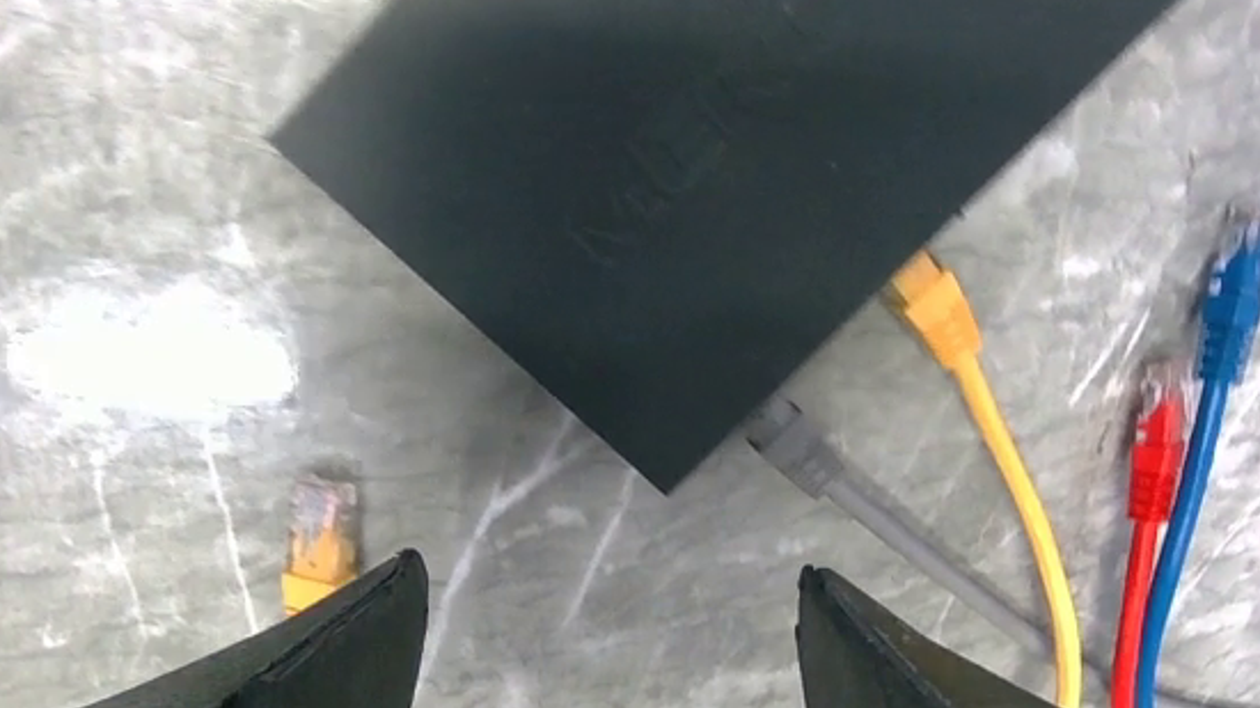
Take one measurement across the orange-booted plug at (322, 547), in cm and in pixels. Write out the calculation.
True span: about 1.4 cm
Opposite edges: (289, 543), (357, 552)
Span in the image = sqrt((357 - 289)^2 + (552 - 543)^2) = 69 px
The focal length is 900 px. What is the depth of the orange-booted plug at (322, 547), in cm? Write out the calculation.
Depth = focal length * true span / span in the image = 900 * 1.4 / 69 = 18.3 cm
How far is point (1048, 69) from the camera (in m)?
0.17
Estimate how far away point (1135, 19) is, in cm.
17.0
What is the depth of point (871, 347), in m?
0.21
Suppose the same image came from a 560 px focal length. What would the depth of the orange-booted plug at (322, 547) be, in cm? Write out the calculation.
Depth = focal length * true span / span in the image = 560 * 1.4 / 69 = 11.4 cm
